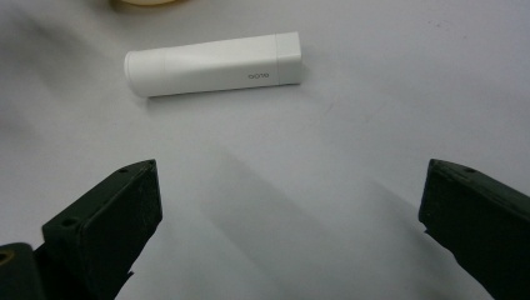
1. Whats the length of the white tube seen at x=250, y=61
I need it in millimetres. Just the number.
87
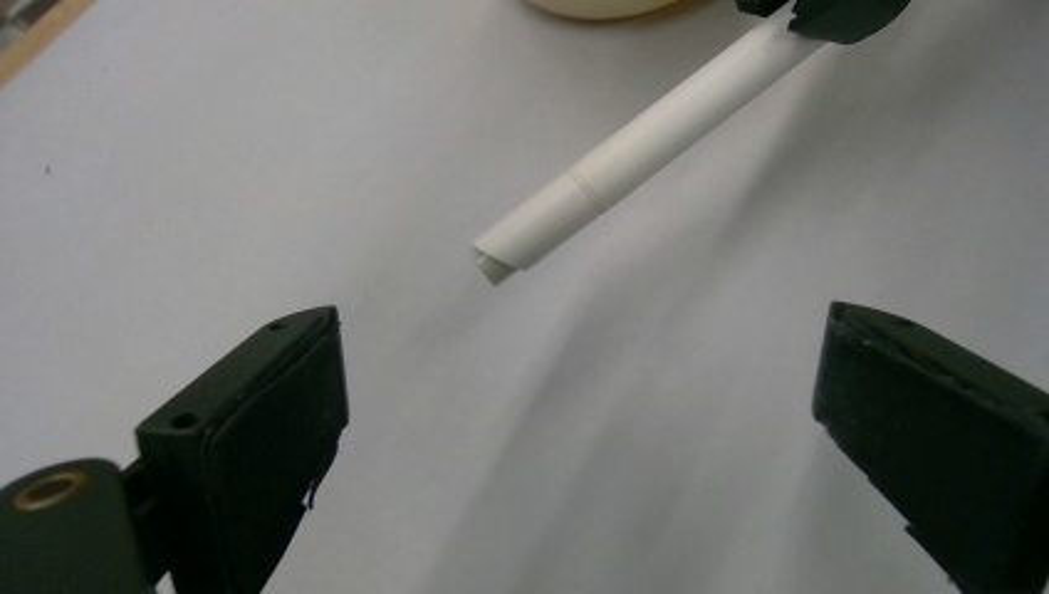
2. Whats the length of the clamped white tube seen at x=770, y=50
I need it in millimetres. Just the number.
84
